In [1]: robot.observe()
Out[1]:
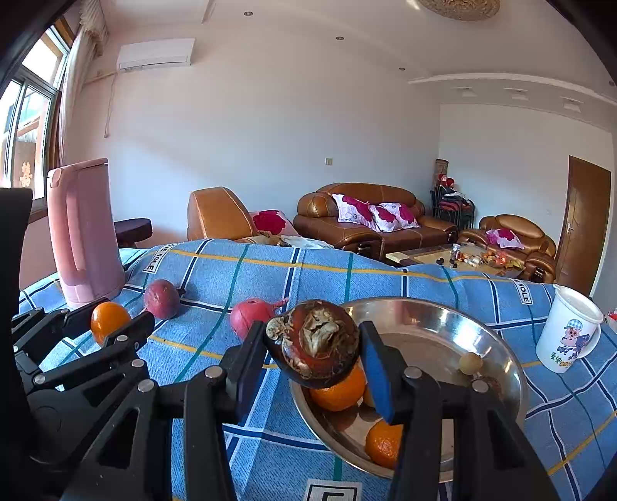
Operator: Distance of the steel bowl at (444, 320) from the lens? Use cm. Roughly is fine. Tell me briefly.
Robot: I'd say 26 cm.
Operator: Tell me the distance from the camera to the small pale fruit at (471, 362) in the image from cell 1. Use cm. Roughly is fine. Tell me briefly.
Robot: Maybe 19 cm.
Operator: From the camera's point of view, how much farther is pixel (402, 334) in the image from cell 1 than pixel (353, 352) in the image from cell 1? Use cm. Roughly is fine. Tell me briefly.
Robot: 17 cm.
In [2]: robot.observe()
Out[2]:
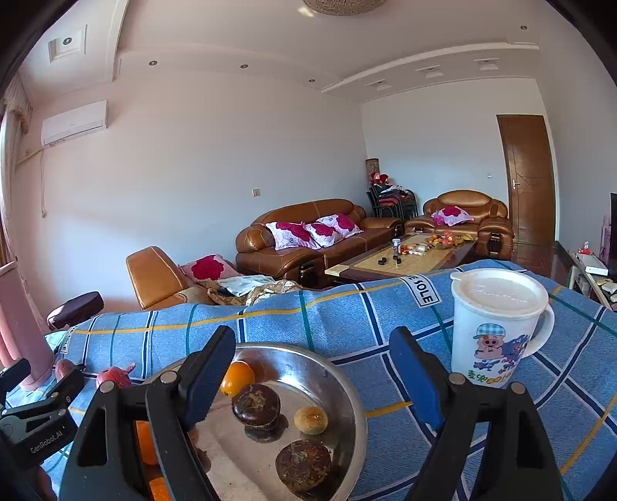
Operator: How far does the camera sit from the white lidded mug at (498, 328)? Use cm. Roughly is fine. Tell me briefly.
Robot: It's roughly 13 cm from the lens.
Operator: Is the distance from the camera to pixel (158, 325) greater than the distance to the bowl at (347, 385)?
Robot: yes
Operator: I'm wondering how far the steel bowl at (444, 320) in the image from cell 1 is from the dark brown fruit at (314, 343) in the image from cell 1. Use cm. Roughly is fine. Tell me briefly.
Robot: Straight line: 24 cm.
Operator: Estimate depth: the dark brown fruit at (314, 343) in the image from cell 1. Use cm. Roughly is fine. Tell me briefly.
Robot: I'd say 10 cm.
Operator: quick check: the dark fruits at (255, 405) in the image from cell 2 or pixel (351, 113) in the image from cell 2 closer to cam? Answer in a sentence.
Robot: The dark fruits at (255, 405) in the image from cell 2 is nearer.
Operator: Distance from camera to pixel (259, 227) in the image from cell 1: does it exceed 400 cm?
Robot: no
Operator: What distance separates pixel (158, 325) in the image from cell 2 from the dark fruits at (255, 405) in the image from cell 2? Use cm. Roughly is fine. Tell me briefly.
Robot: It's about 20 cm.
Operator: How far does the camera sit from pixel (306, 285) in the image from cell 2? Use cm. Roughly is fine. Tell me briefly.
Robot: About 211 cm.
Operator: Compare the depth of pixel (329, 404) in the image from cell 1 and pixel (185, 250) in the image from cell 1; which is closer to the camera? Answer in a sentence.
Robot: The closer one is pixel (329, 404) in the image from cell 1.
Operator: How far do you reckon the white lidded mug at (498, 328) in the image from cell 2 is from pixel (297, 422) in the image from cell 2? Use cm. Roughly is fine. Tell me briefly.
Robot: 18 cm or so.
